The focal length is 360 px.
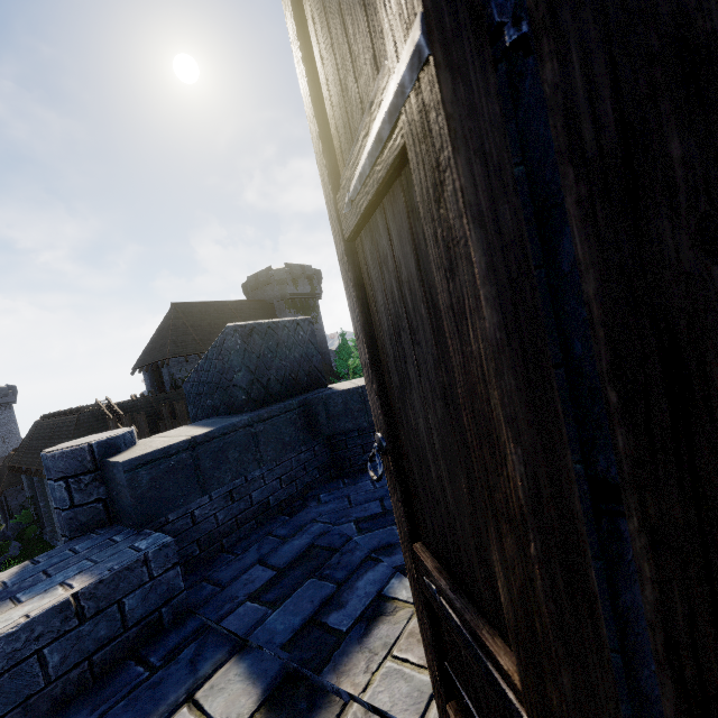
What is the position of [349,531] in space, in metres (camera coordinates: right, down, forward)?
(-0.08, 1.45, 3.02)

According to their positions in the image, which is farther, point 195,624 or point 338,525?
point 338,525

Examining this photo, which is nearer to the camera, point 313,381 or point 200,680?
point 200,680

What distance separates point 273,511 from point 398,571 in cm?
170

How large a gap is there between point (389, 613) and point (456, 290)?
2.16 m

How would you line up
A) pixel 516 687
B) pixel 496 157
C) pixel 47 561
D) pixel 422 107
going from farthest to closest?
pixel 47 561
pixel 516 687
pixel 422 107
pixel 496 157

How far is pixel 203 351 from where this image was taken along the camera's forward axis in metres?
33.0

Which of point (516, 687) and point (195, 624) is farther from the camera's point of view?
point (195, 624)

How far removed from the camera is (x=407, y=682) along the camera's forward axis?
1.59 m

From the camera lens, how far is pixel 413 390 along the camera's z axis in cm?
94

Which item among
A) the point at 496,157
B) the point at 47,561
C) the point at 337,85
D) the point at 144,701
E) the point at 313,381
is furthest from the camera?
the point at 313,381

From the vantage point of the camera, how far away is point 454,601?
90 cm

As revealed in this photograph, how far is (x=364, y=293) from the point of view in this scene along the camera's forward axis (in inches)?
45.3

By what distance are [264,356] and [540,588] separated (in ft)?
12.8

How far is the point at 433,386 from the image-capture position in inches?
32.0

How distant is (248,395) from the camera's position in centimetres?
392

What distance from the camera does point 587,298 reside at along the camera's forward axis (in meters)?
0.50

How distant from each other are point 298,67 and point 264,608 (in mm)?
2809

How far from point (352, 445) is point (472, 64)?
429 centimetres

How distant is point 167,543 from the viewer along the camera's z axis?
2.41 metres

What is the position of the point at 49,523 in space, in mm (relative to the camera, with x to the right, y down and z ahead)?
(-23218, 12347, 26969)

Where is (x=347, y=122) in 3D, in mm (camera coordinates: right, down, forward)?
(-32, -641, 974)

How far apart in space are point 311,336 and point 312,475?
1798mm
